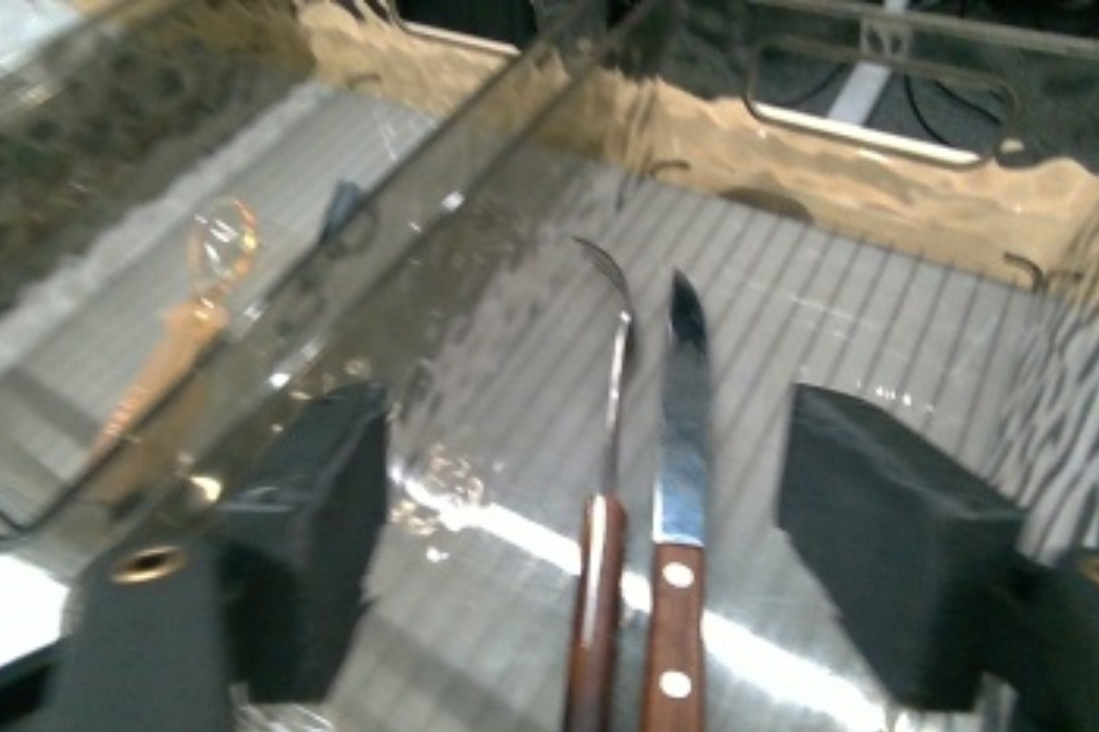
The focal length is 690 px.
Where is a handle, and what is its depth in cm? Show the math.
Location: (673, 680)
Endpoints: (648, 648), (701, 648)
Size in the image = 701 - 648 = 53 px
Actual size ≈ 1.3 cm
Distance = focal length × actual size / size in the image = 690 × 1.3 / 53 = 16.9 cm
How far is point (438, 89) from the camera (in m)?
0.329
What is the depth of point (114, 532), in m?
0.152
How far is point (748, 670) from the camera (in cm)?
17.3
